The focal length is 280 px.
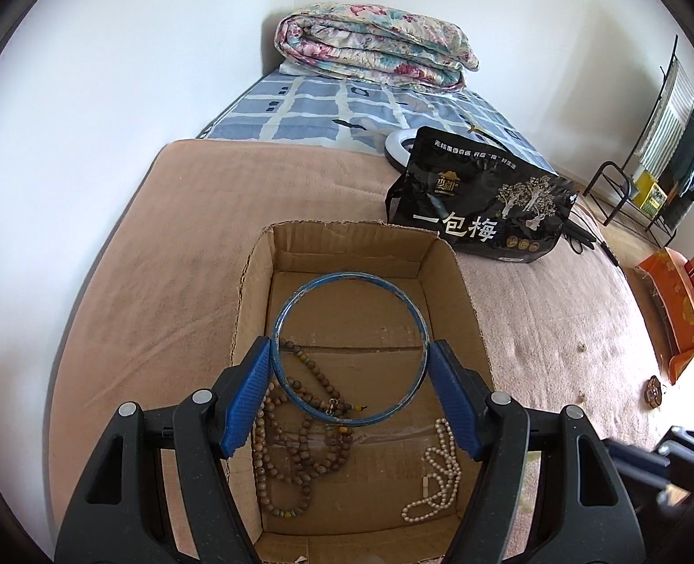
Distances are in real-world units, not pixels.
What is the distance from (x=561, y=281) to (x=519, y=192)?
0.19 meters

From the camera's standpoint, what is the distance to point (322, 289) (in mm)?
264

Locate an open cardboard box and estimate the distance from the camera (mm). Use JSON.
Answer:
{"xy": [255, 303], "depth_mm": 209}

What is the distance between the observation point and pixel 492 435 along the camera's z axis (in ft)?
0.20

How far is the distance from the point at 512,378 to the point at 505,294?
0.356ft

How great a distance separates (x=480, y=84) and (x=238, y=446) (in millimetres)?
1749

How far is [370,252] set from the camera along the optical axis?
26.0 cm

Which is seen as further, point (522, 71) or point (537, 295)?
point (522, 71)

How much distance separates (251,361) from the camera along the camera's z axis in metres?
0.10

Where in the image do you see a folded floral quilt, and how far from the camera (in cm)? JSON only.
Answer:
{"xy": [375, 48], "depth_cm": 69.4}

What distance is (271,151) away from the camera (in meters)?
0.39

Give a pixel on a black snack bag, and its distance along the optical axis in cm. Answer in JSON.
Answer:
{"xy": [478, 204], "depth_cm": 27.4}

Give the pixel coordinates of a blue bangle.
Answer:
(349, 278)

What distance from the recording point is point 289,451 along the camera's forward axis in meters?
0.17

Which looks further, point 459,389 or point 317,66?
point 317,66

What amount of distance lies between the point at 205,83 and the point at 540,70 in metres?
1.73

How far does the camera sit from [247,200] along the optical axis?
12.83 inches

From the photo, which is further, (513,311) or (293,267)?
(513,311)

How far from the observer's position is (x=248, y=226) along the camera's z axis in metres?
0.30

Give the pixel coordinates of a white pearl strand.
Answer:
(438, 477)

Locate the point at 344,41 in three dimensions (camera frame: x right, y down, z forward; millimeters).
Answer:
(-9, -810, 668)

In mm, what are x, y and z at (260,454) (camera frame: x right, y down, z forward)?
(-62, 123, 162)
